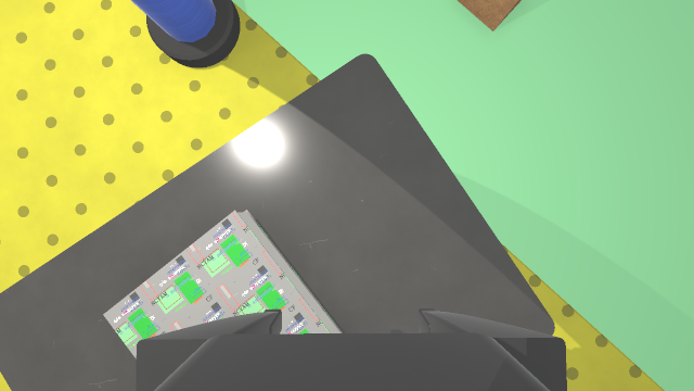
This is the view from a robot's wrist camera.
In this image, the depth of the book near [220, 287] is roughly 0.271 meters.
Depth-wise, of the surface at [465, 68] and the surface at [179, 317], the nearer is the surface at [179, 317].
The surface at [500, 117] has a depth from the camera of 1.210 meters.
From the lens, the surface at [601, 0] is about 1.216 meters away.
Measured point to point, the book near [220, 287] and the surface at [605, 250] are 1.497 meters apart.
